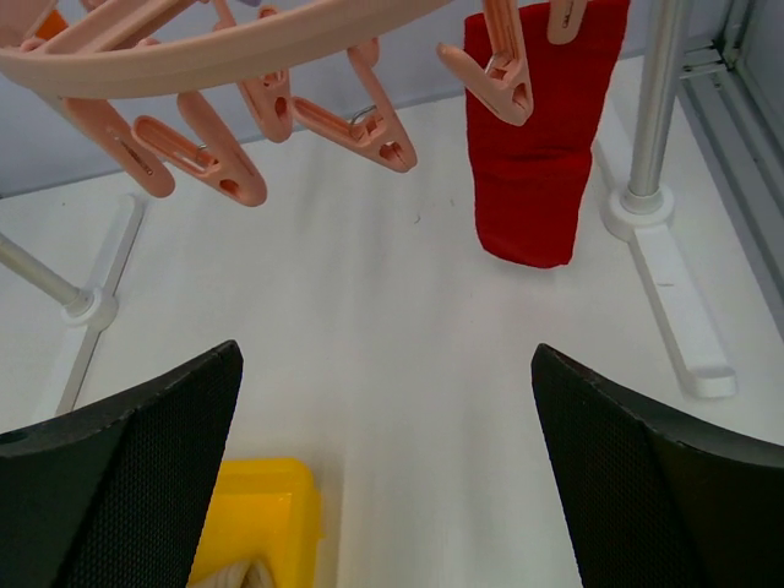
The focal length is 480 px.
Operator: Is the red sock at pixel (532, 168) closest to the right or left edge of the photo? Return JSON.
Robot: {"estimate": "right"}
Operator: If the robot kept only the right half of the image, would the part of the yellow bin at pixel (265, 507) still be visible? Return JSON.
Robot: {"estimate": "no"}
